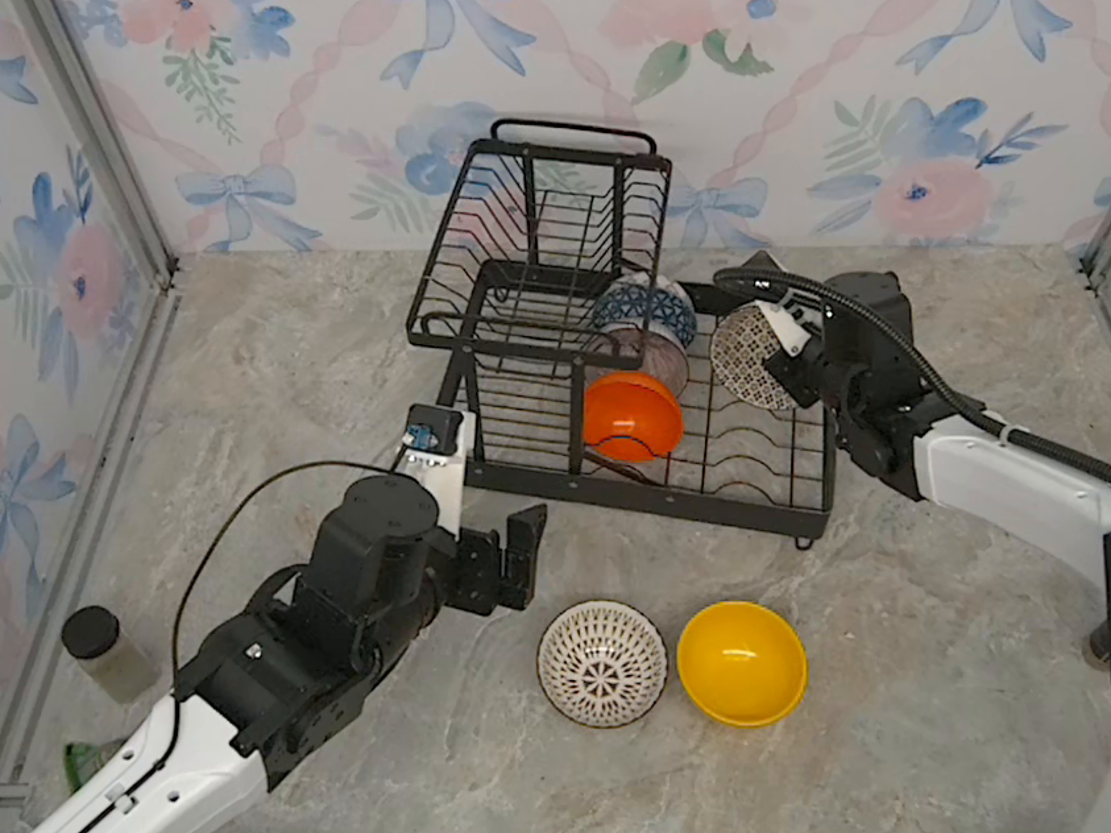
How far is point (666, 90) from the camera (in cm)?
108.5
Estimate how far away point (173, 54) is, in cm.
104.1
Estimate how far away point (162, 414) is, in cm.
108.8
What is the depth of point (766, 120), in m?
1.12
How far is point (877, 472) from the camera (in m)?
0.71
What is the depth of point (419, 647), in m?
0.92
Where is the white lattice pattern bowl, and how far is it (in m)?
(601, 657), 0.896 m
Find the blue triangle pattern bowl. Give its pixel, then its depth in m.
(650, 299), 1.112 m
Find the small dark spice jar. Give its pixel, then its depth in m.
(90, 631), 0.823 m
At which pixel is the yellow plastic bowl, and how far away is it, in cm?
(742, 664), 86.9 cm
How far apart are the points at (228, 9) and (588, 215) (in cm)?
42.4
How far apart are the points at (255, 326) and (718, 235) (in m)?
0.58
